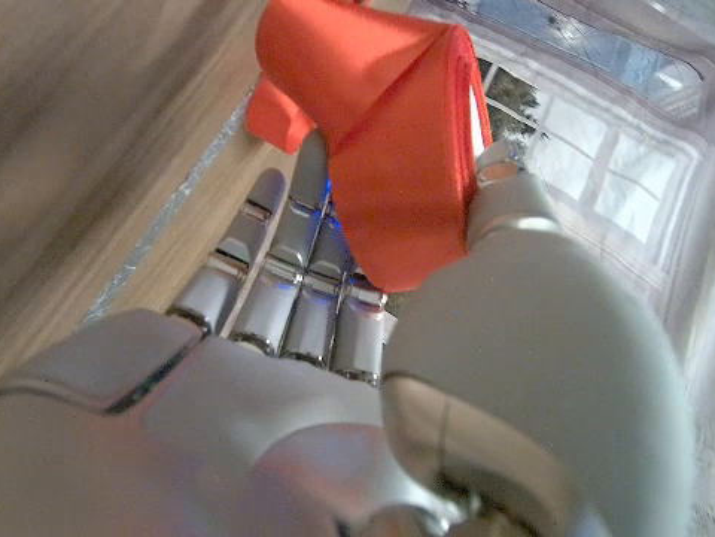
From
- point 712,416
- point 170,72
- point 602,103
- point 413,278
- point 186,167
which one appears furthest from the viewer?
point 602,103

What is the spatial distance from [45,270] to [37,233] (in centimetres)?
2.4

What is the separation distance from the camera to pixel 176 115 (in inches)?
7.81

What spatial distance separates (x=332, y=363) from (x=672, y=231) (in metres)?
0.81

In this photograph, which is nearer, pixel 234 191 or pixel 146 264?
pixel 146 264

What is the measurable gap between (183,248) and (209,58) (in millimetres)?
152

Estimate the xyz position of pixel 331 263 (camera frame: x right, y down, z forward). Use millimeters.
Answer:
(-11, -2, 131)

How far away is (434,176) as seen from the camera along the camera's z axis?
0.312 ft

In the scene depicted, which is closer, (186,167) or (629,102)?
(186,167)

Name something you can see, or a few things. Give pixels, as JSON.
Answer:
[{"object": "ribbon", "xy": [393, 142]}]

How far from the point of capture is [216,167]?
27.7cm

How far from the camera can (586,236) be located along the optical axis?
62.0 cm

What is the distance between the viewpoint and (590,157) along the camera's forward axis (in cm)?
66.0

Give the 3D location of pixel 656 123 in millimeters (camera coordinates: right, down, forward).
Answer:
(580, -261, 706)

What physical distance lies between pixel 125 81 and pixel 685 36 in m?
1.08

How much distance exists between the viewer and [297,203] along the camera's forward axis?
5.35 inches

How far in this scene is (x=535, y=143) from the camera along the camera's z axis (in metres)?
0.65

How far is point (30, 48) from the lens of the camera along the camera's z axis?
11.1 centimetres
